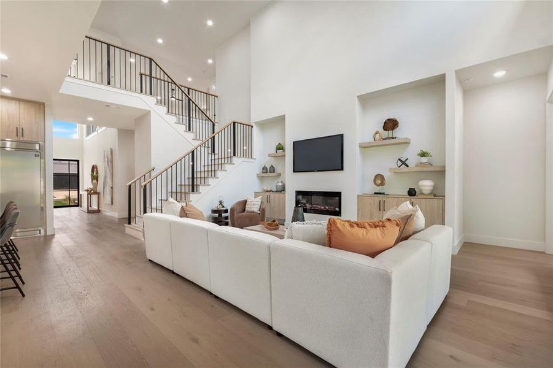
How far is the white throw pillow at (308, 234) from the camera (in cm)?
183.4
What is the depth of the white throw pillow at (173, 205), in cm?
390.8
